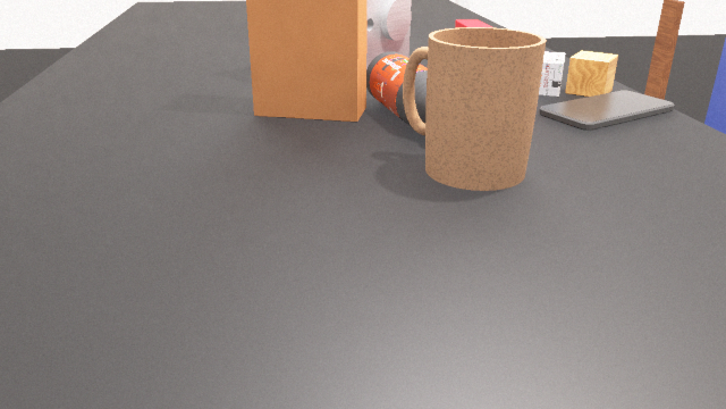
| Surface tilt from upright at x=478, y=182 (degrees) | 3 |
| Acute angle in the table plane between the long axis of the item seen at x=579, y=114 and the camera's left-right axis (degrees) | 31 |
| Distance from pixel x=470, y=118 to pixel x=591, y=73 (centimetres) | 33 |
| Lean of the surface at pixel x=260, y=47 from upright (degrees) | 0 |
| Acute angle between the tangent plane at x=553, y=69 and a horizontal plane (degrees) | 90 |
